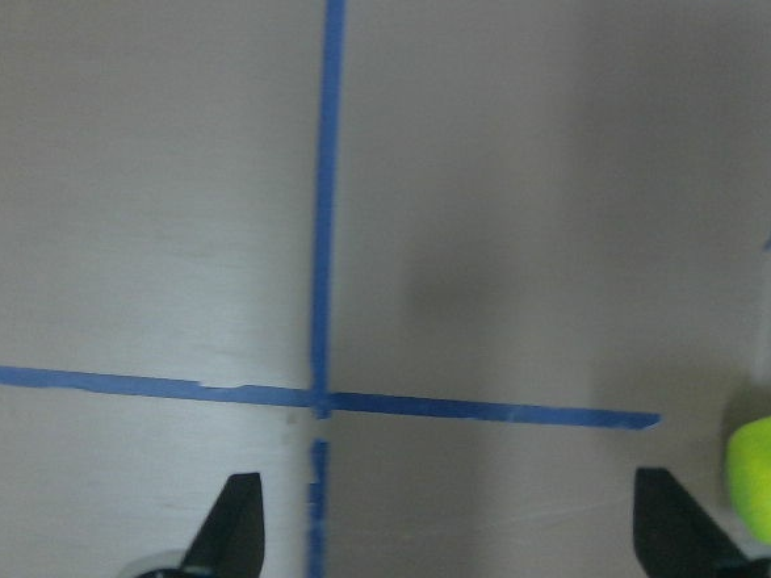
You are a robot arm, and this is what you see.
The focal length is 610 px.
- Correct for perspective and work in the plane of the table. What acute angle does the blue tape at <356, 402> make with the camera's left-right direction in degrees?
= 4
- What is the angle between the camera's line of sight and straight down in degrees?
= 7
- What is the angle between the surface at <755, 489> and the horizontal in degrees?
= 77
